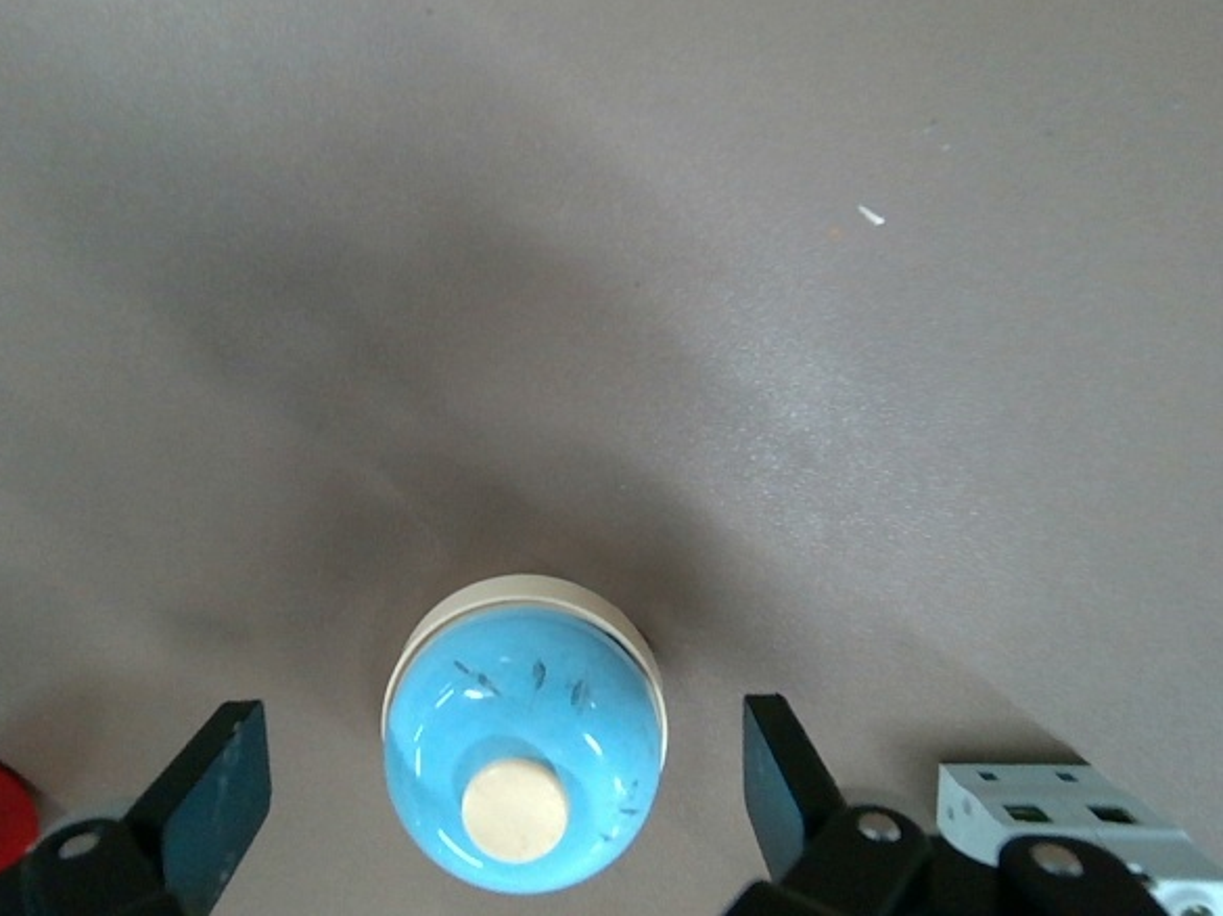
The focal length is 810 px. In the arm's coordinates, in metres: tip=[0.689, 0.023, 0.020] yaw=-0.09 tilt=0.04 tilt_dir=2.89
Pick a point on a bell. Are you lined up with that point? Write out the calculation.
Bell: pixel (521, 756)
Where the gripper would land: (505, 712)
Gap right in the image ≈ 0.004 m
Gap up in the image ≈ -0.002 m
Image right, in the arm's axes = (cos(yaw), sin(yaw)) = (cos(-0.09), sin(-0.09)) = (0.996, -0.090)
Image up, in the arm's axes = (-sin(yaw), cos(yaw)) = (0.090, 0.996)
Move = gap right × image right + gap up × image up = 0.004 × (0.996, -0.090) + (-0.002) × (0.090, 0.996) = (0.004, -0.002) m
Goal = tip + move = (0.689, 0.023) + (0.004, -0.002) = (0.693, 0.021) m
Distance to move = √(0.004² + (-0.002)²) = 0.004 m
Lined up (within 0.02 m)? 0.004 < 0.02, so yes
